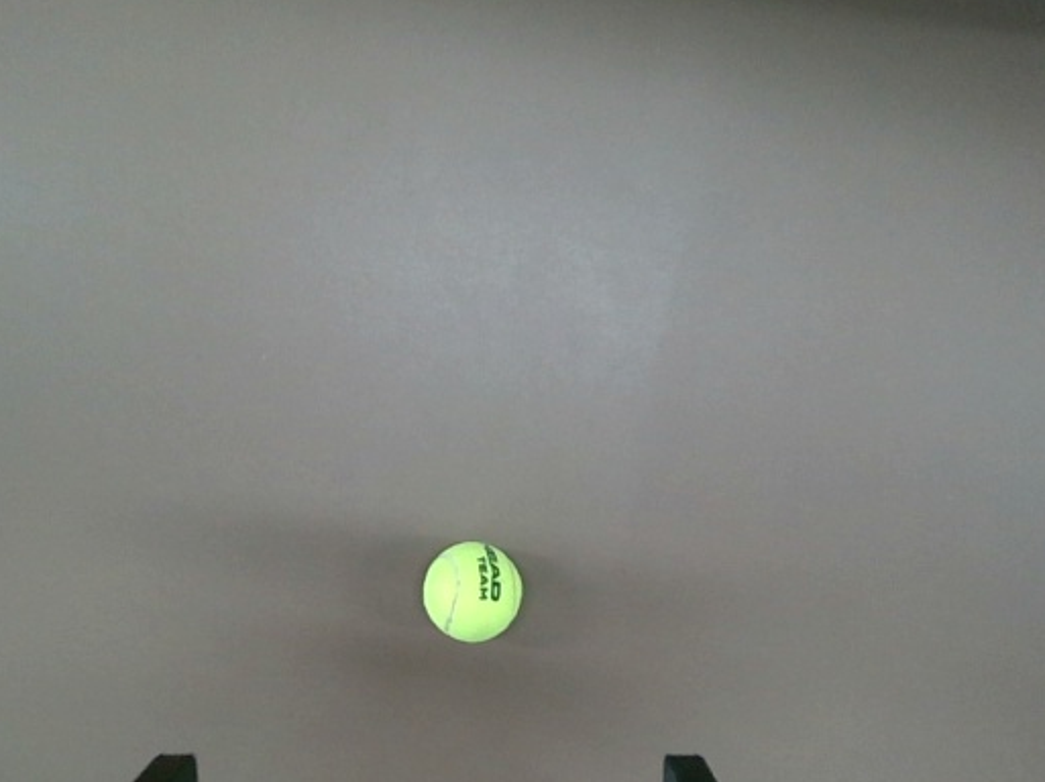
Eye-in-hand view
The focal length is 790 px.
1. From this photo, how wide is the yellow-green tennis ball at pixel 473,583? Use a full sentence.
The yellow-green tennis ball at pixel 473,583 has a width of 6.4 cm.
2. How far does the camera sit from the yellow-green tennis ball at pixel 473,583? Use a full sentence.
The yellow-green tennis ball at pixel 473,583 appears at a camera distance of 50.7 cm.
